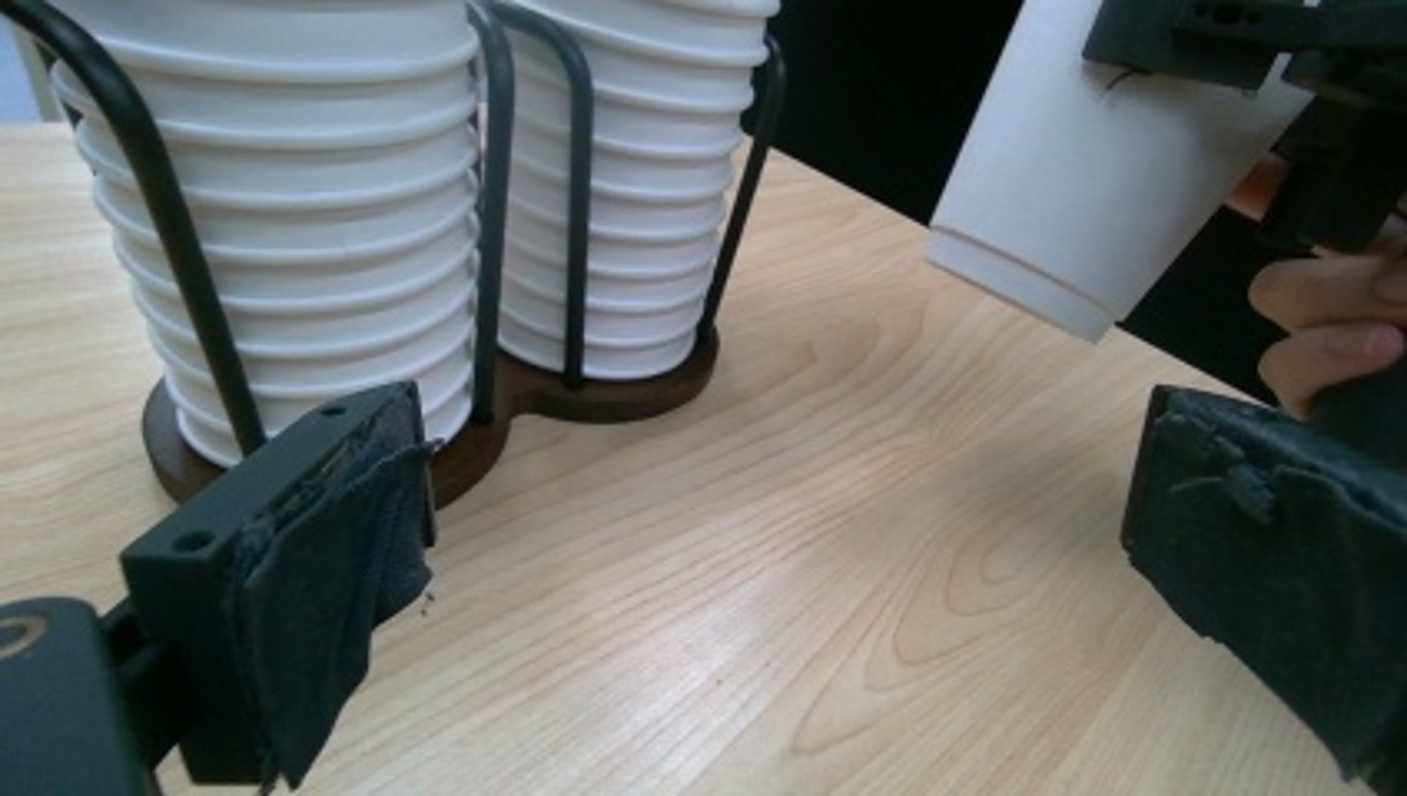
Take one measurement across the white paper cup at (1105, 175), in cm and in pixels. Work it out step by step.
True size ≈ 6.5 cm
Endpoints: (978, 121), (1206, 219)
Apparent size = √((1206 − 978)² + (219 − 121)²) = 248 px
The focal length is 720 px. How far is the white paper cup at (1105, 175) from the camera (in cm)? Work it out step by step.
Depth = focal length × true size ÷ apparent size = 720 × 6.5 ÷ 248 = 18.9 cm
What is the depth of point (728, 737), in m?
0.178
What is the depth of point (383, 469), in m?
0.079
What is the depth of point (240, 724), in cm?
6.1
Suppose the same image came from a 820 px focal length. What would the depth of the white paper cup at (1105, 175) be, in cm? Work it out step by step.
Depth = focal length × true size ÷ apparent size = 820 × 6.5 ÷ 248 = 21.5 cm
